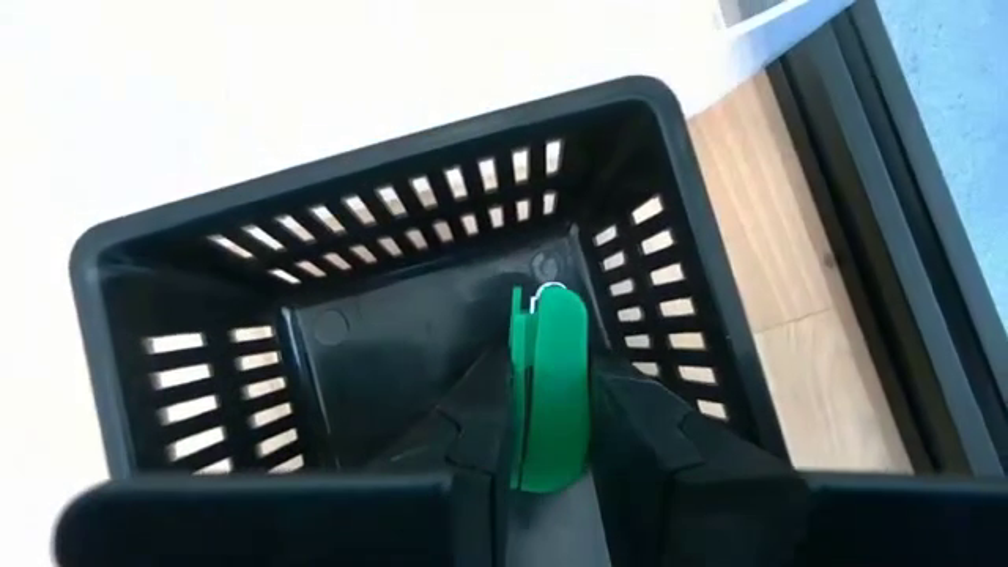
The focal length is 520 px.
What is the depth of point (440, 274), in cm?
14.1
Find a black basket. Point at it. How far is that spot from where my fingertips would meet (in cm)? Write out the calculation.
Where the fingertips would meet: at (552, 368), depth ≈ 10.9 cm
Black basket: at (295, 296), depth ≈ 13.7 cm
Forward = object depth − fingertip depth = 13.7 − 10.9 = 2.8 cm
Right of the fingertips ≈ -6.6 cm
Down from the fingertips ≈ -1.4 cm
Total distance = √(forward² + right² + down²) = √(2.8² + (-6.6)² + (-1.4)²) = 7.3 cm
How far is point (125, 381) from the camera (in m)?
0.085
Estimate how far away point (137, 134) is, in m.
0.149
